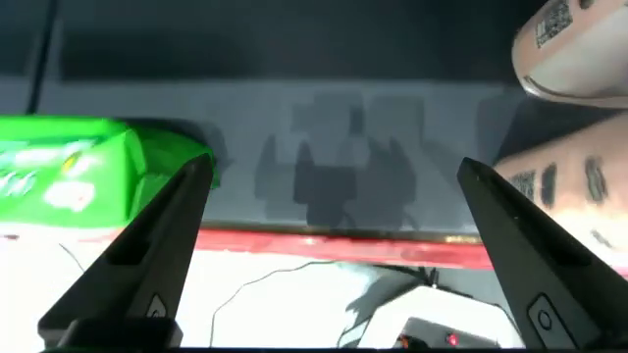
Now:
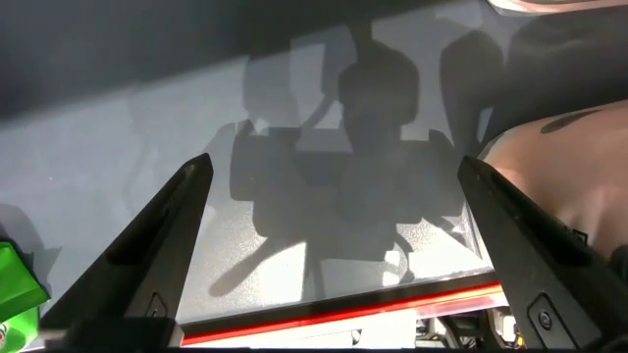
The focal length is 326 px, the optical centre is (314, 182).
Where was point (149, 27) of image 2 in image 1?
[331, 49]
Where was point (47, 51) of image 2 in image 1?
[267, 46]
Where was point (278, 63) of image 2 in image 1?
[400, 87]
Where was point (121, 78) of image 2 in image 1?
[306, 71]
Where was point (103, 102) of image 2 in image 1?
[290, 81]
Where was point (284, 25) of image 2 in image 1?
[409, 69]
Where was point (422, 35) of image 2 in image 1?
[486, 94]
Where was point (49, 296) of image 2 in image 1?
[217, 185]
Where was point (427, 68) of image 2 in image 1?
[485, 112]
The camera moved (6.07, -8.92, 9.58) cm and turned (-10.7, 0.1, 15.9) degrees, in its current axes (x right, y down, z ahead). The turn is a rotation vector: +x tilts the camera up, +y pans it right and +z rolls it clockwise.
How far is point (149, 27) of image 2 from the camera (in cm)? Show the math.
In image 1: (331, 49)
Lens distortion: small
Corrected for the turn = (331, 49) rotated by (10.7, -0.1, -15.9) degrees = (282, -28)
Parallax in x = 282 − 149 = 133 px
Pixels from centre = 282 − 314 = -32 px
Depth = (focal length × move right − pixels from centre × move ahead) / parallax = (326 × 6.07 − (-32) × 9.58) / 133 = (1978.82 − (-306.56)) / 133 = 2285.38 / 133 = 17.2 cm
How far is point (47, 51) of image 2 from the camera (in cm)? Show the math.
In image 1: (267, 46)
Lens distortion: small
Corrected for the turn = (267, 46) rotated by (10.7, -0.1, -15.9) degrees = (214, -11)
Parallax in x = 214 − 47 = 167 px
Pixels from centre = 214 − 314 = -100 px
Depth = (focal length × move right − pixels from centre × move ahead) / parallax = (326 × 6.07 − (-100) × 9.58) / 167 = (1978.82 − (-958)) / 167 = 2936.82 / 167 = 17.6 cm
